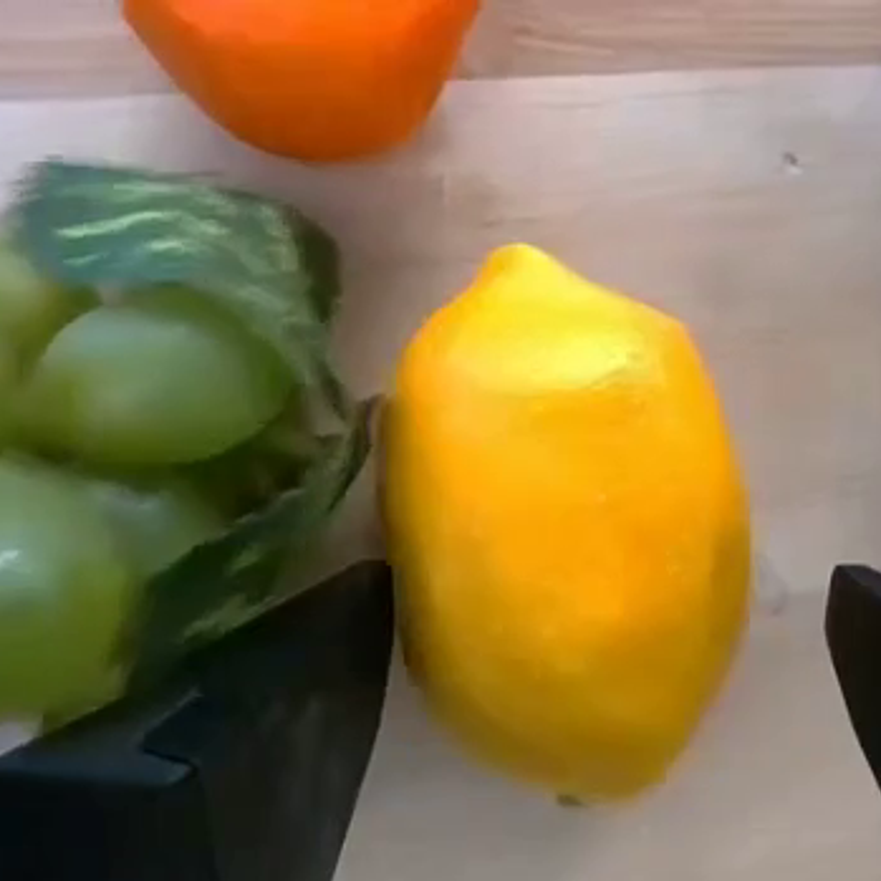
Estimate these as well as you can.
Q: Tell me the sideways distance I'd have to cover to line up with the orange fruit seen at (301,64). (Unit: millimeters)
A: Roughly 38 mm to the left.
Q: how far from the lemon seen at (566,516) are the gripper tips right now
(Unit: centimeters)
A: The fingertips are 2.9 cm from the lemon seen at (566,516).
